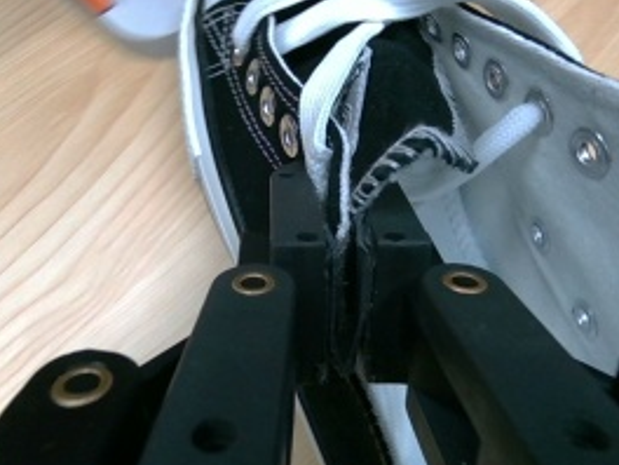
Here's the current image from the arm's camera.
At what distance from the camera does the point at (x=545, y=346) appear?

The estimated depth of the point at (x=545, y=346) from the camera is 6.4 centimetres.

Estimate the distance between the camera and the point at (x=33, y=158).

Seen from the camera, the point at (x=33, y=158) lies at a depth of 18.5 centimetres.

For this image, determine the depth of the point at (x=10, y=456).

The point at (x=10, y=456) sits 5.0 centimetres from the camera.

Tell me which of the point at (x=259, y=125) and the point at (x=33, y=179) sits nearer to the lens.

In the comparison between the point at (x=259, y=125) and the point at (x=33, y=179), the closer to the camera is the point at (x=259, y=125).

distance the point at (x=33, y=179) and the point at (x=259, y=125)

From the point at (x=33, y=179) to the point at (x=259, y=125) it is 9.9 centimetres.

